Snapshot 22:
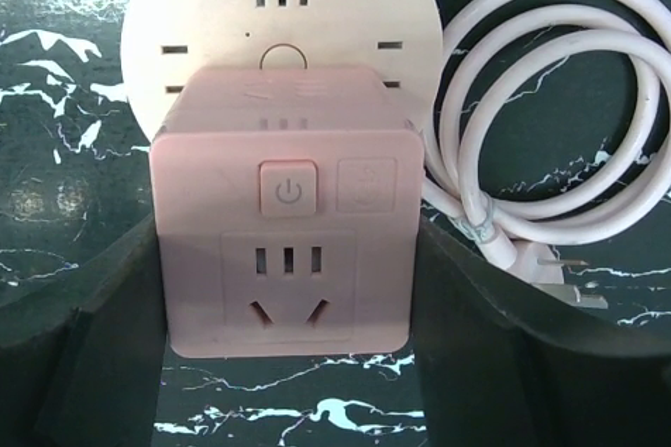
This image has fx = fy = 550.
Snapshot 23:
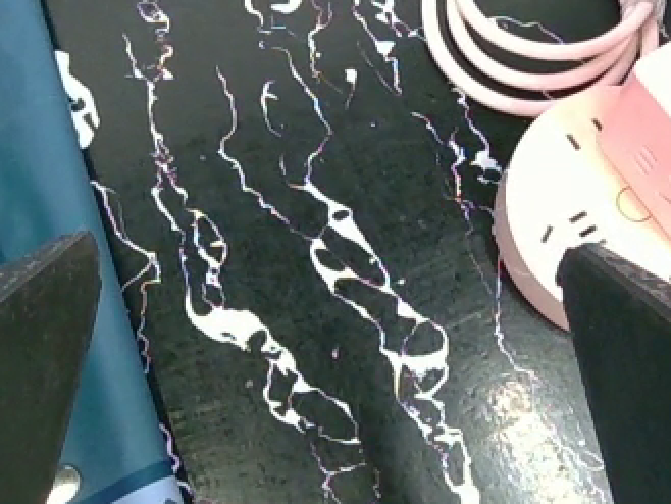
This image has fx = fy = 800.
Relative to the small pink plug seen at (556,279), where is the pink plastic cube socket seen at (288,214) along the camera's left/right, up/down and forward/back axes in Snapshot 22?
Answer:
Left by 0.110 metres / up by 0.040 metres / back by 0.107 metres
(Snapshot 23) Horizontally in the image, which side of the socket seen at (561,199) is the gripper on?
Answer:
Left
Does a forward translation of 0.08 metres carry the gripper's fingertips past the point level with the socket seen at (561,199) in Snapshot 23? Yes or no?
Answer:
No
